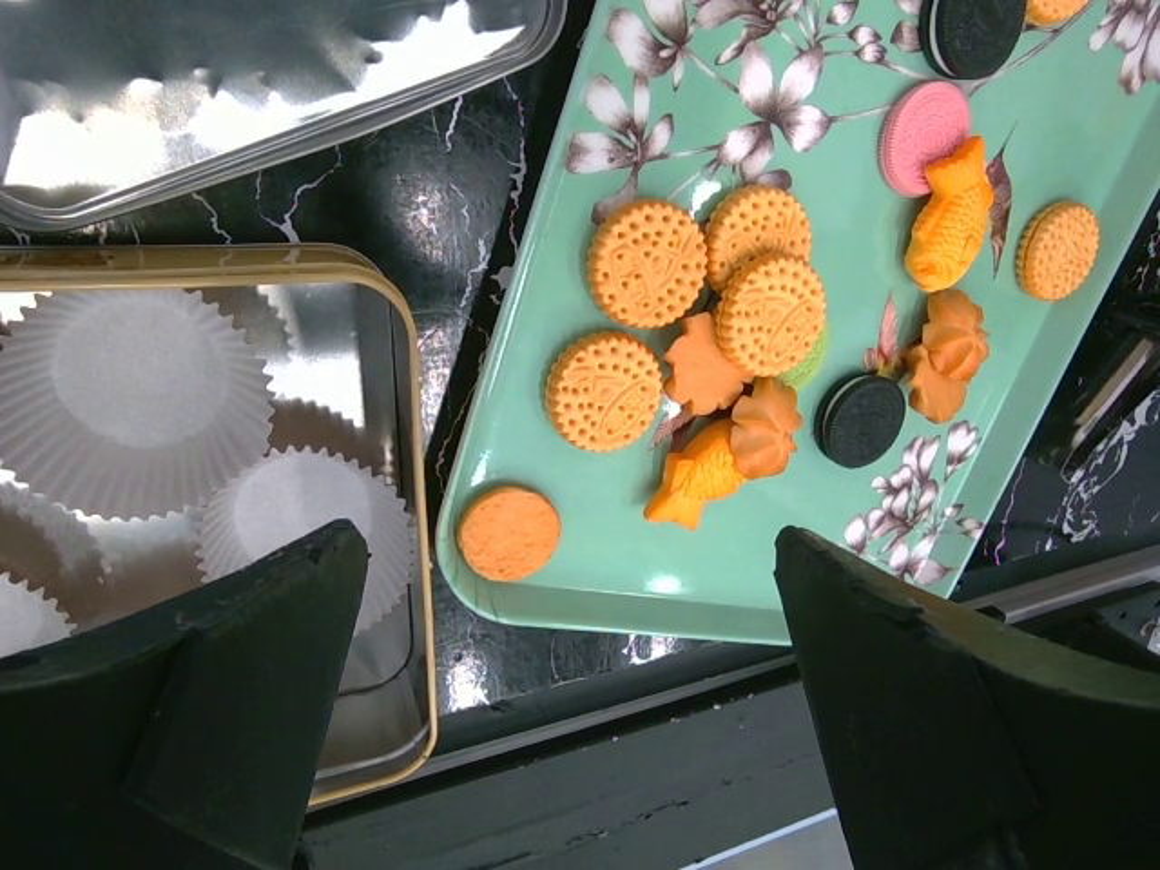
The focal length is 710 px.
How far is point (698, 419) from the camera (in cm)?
31.1
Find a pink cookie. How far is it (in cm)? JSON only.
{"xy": [928, 122], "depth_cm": 29.2}
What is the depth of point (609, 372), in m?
0.27
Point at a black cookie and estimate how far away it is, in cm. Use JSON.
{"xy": [863, 408], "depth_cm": 33.0}
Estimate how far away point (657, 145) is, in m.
0.26
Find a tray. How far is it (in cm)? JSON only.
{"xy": [622, 571], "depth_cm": 32.7}
